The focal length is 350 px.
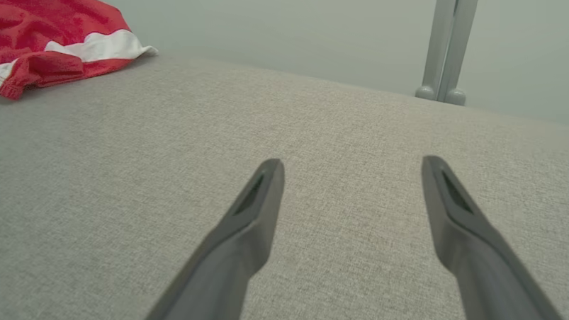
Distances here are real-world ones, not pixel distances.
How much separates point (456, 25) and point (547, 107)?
245mm

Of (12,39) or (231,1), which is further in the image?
(231,1)

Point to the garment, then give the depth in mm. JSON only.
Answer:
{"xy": [28, 37], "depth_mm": 450}

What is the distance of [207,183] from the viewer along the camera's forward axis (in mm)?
290

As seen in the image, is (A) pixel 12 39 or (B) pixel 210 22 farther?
(B) pixel 210 22

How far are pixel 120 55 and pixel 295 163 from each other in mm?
341

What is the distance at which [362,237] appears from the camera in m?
0.227

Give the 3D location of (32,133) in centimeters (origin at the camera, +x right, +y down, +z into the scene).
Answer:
(-24.5, -2.7, 37.3)

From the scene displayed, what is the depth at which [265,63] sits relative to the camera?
795 millimetres

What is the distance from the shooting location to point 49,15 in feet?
1.561

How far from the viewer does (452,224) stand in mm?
79

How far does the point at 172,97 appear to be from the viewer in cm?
41.6

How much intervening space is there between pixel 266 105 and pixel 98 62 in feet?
0.822

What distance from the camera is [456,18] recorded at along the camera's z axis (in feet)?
1.908

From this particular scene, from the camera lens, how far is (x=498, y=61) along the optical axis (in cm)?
59.4

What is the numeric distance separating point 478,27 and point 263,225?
660mm

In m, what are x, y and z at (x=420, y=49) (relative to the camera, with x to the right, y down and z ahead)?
(0.265, -0.216, 0.640)

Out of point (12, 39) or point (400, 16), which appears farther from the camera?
point (400, 16)
